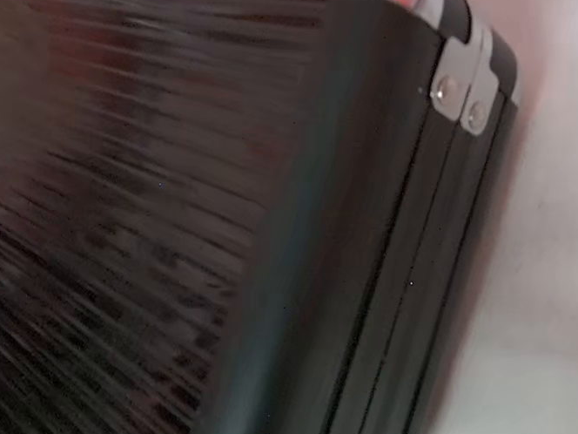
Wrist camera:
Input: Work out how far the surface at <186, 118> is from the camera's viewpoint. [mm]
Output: Around 154mm.
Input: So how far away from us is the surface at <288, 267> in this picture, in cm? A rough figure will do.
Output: Around 12cm.
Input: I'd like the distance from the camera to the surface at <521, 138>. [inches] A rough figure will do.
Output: Approximately 6in.
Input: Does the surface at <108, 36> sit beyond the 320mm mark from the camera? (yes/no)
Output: No
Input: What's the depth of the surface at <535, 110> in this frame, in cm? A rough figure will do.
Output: It's about 15cm away.
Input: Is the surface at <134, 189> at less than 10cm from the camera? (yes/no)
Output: No
